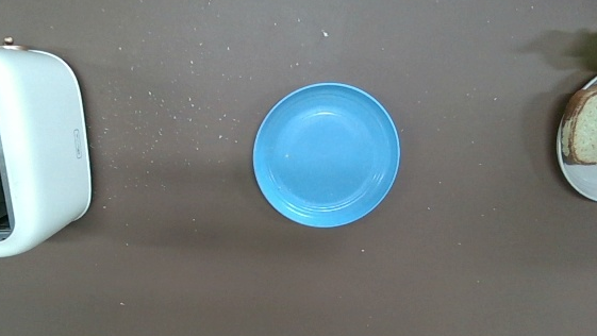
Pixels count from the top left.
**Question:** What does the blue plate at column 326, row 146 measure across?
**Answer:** 19.7 centimetres.

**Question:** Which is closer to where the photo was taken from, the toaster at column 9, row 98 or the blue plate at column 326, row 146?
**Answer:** The toaster.

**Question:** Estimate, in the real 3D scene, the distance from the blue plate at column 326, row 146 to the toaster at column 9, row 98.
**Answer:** 37.8 centimetres.

